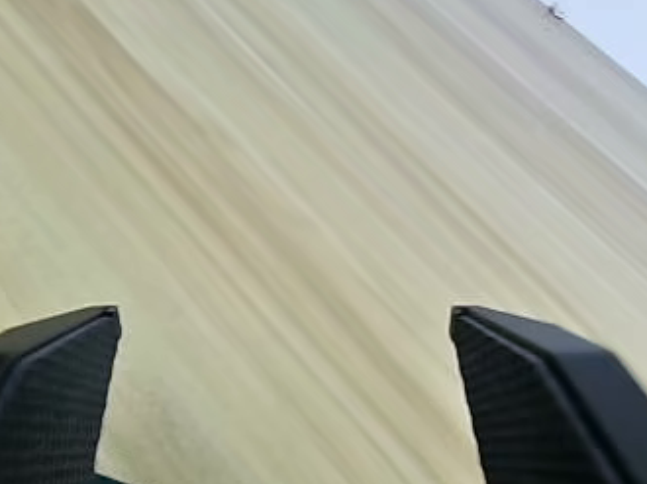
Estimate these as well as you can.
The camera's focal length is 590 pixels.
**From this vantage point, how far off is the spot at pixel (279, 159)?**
~25.6 cm

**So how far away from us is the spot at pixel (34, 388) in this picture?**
~7.1 cm

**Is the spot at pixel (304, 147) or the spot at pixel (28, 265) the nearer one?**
The spot at pixel (28, 265)

